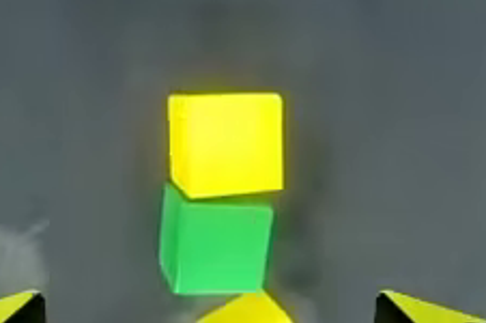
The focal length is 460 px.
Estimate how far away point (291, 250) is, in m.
0.171
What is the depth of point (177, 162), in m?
0.143
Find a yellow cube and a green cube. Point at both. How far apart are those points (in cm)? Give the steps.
Yellow cube: pixel (224, 145), depth ≈ 12.9 cm
Green cube: pixel (216, 237), depth ≈ 13.3 cm
Difference in the image plane ≈ 2.8 cm
Depth difference = 13.3 - 12.9 = 0.4 cm
Straight-line distance = √(difference in the image plane² + depth difference²) = √(2.8² + 0.4²) = 2.8 cm
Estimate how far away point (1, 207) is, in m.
0.140
